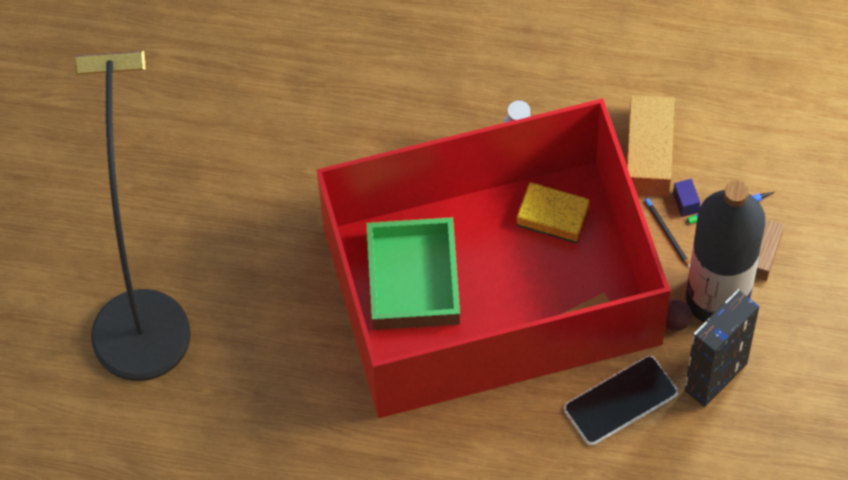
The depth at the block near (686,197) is three hundred sixty-six centimetres.
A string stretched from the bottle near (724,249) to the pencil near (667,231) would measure twenty-seven centimetres.
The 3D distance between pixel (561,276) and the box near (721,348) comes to thirty-two centimetres.
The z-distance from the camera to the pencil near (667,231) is three hundred sixty-six centimetres.
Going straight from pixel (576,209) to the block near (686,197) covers fifteen centimetres.
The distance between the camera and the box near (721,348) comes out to three hundred forty centimetres.
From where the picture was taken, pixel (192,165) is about three hundred seventy-four centimetres away.
